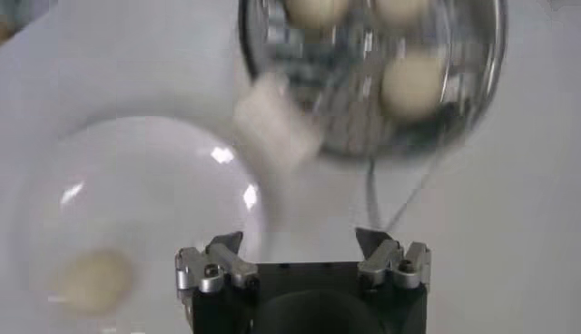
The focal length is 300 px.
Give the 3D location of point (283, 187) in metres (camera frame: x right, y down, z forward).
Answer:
(-0.015, 0.025, 0.493)

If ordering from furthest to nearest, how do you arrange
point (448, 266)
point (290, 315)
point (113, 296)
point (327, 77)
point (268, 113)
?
point (448, 266) → point (113, 296) → point (327, 77) → point (268, 113) → point (290, 315)

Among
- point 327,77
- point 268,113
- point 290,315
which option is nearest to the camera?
point 290,315

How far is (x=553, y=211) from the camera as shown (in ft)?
2.331

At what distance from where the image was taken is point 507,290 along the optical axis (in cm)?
67.5

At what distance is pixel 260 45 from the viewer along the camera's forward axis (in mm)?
316

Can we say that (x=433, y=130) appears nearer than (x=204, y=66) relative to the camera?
Yes

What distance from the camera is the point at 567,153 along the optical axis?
713 millimetres

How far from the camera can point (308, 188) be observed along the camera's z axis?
0.507 meters

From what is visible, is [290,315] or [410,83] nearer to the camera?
[290,315]

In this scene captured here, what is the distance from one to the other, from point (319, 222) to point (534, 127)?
1.837ft

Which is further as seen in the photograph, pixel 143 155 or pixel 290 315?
pixel 143 155

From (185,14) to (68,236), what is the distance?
0.345 meters

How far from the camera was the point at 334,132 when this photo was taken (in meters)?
0.353

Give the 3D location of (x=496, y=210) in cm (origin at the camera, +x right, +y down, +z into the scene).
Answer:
(44.6, 8.3, 65.0)

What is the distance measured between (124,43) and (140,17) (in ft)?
0.138

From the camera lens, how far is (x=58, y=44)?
0.381 m

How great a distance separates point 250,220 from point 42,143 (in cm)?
29.1

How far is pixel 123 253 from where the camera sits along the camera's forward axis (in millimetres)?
415

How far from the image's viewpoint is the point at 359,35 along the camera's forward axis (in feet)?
1.179

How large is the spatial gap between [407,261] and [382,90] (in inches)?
10.29

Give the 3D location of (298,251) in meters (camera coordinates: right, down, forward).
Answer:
(0.010, 0.135, 0.507)

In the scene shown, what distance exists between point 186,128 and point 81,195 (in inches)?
6.43
